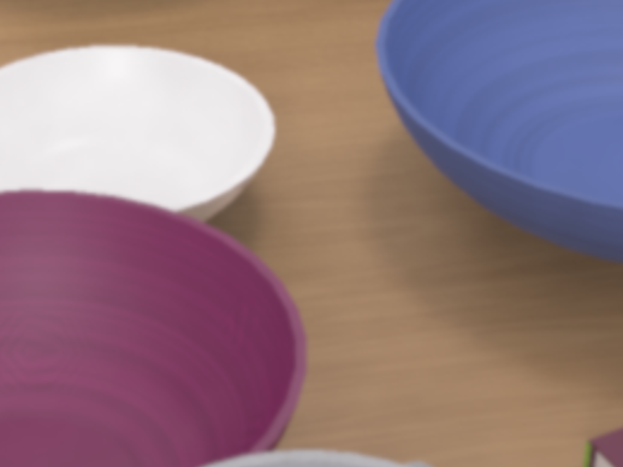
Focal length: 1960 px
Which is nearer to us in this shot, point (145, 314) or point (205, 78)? point (145, 314)
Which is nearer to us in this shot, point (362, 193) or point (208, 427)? point (208, 427)
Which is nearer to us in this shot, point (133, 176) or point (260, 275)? point (260, 275)
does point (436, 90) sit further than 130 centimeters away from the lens no
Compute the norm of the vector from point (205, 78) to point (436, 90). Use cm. 8.1 centimeters
